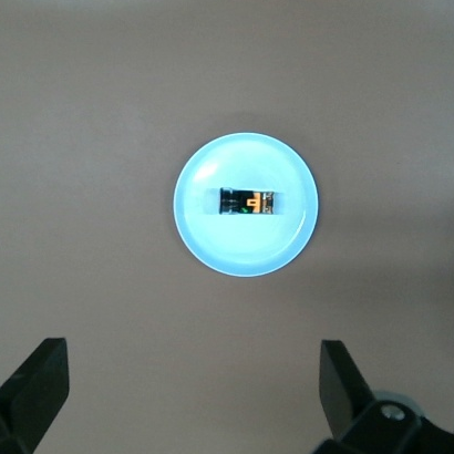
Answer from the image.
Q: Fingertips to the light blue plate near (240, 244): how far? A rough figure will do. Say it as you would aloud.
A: sixteen inches
